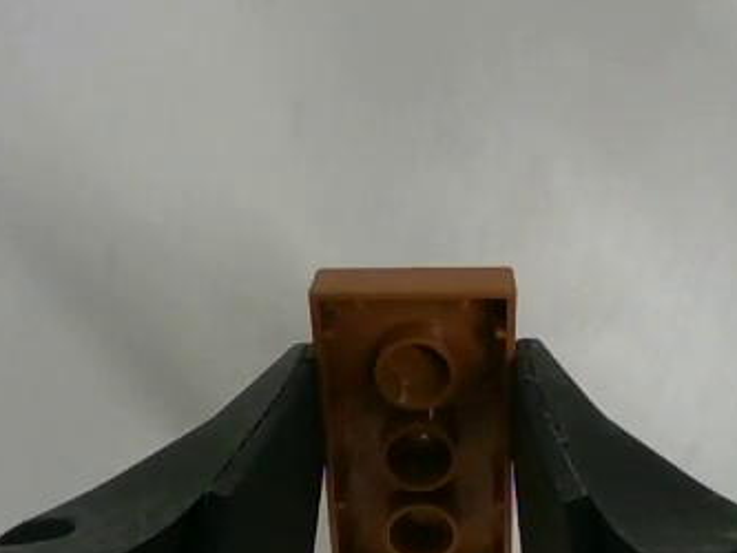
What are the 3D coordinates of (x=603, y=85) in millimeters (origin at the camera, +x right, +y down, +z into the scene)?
(69, -57, 252)

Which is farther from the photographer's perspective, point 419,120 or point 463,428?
point 419,120

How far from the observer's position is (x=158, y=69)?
0.250 metres

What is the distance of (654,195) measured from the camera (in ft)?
0.824

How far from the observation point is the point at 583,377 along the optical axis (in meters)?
0.249

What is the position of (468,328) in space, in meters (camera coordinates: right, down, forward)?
(0.016, 0.008, 0.136)

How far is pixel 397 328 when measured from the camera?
5.40 inches

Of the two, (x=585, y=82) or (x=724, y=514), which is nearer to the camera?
(x=724, y=514)

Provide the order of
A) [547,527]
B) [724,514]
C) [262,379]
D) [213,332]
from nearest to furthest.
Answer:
[724,514], [547,527], [262,379], [213,332]

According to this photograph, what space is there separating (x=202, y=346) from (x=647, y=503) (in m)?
0.183

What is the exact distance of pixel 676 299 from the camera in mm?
250

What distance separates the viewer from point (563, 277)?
0.820ft

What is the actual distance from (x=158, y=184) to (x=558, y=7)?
126 millimetres

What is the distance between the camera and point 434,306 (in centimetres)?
13.5

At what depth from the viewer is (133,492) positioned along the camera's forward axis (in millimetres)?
89

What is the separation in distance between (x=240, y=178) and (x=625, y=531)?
196mm
